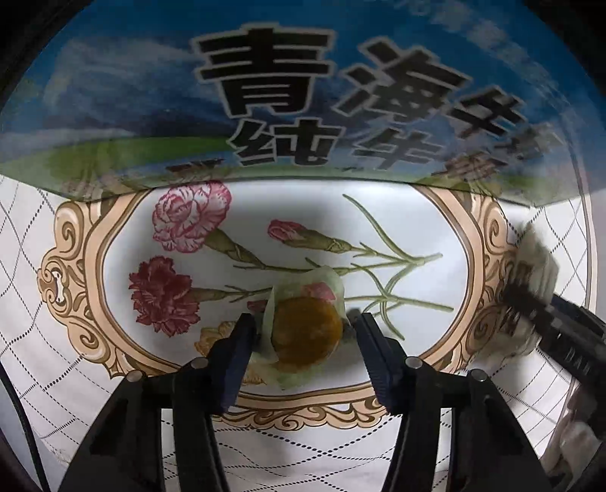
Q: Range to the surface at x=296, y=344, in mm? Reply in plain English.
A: Roughly 97 mm.
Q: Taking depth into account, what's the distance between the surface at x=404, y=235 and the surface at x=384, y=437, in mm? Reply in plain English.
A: Close to 142 mm.
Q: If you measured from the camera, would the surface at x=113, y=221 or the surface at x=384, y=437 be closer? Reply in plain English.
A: The surface at x=113, y=221 is in front.
